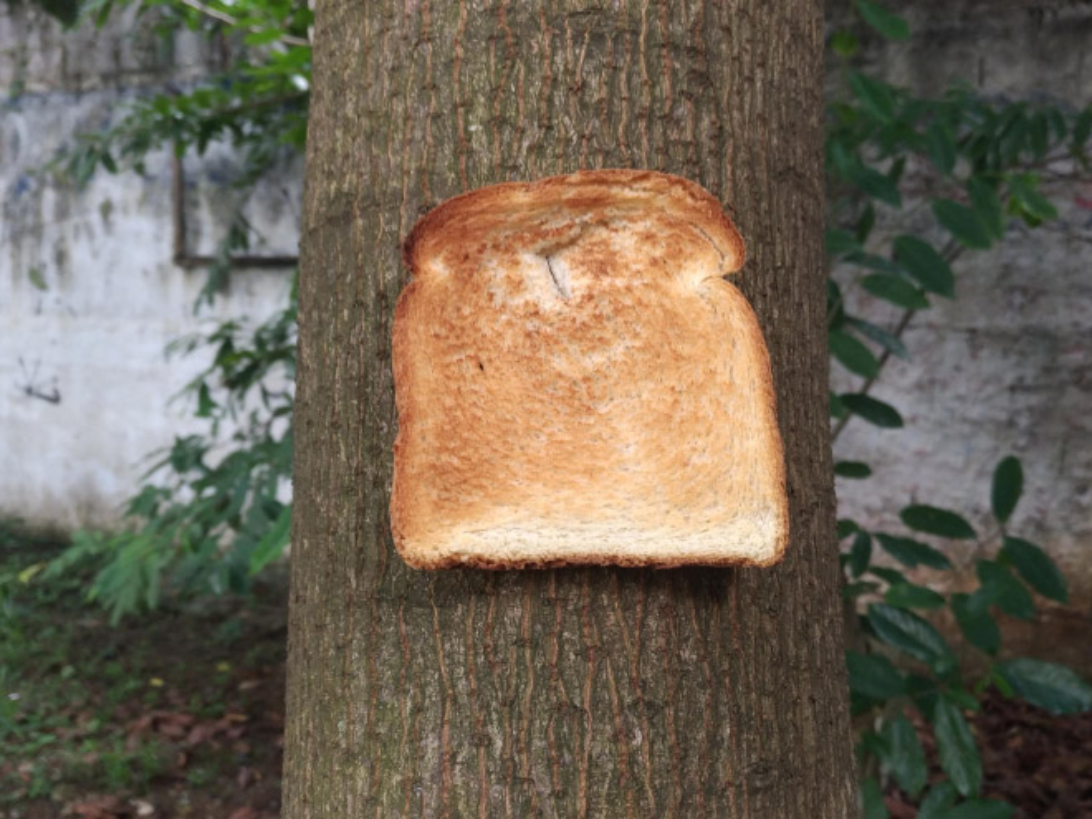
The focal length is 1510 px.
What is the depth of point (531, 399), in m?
0.56
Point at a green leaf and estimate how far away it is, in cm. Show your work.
Position in the image: (957, 748)
Opposite edges: (940, 697), (972, 795)
Apparent span = √((972 - 940)² + (795 - 697)²) = 103 px
Physical span ≈ 5.5 cm
Distance = focal length · physical span / apparent span = 1510 · 5.5 / 103 = 80.6 cm
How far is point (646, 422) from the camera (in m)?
0.56
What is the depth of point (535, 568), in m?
0.56
